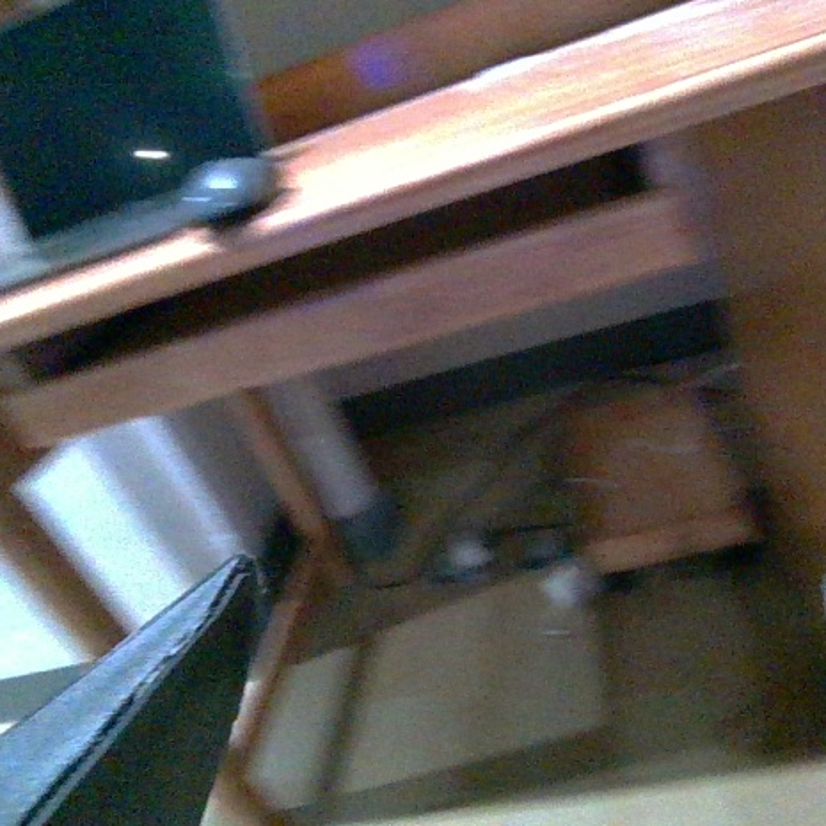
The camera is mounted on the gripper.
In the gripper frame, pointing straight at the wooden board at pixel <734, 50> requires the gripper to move up.
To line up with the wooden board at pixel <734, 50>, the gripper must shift right.
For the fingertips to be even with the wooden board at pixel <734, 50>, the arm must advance 37.0 centimeters.
